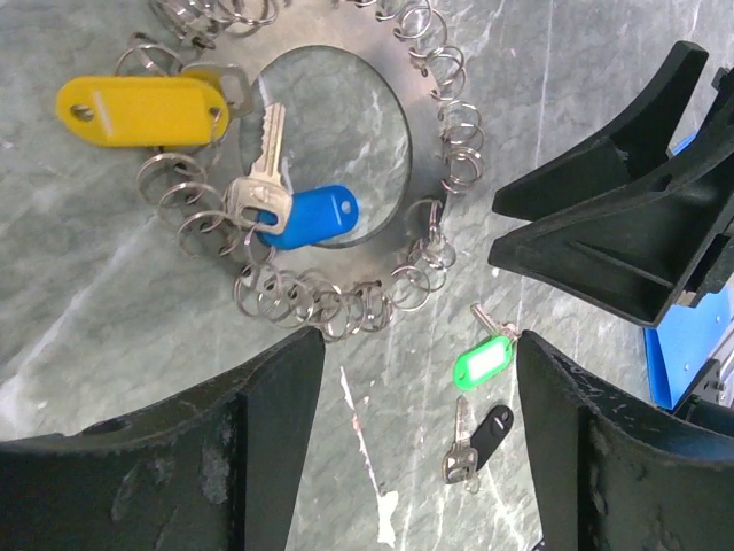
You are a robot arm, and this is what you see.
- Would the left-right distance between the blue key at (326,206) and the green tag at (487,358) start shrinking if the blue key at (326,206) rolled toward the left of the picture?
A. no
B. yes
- A. no
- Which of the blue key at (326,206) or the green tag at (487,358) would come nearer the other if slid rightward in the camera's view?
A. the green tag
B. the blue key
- B. the blue key
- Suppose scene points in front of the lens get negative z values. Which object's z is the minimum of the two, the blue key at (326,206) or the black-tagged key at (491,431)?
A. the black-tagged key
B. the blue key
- A. the black-tagged key
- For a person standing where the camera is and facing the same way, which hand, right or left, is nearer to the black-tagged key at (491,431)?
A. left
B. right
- B. right
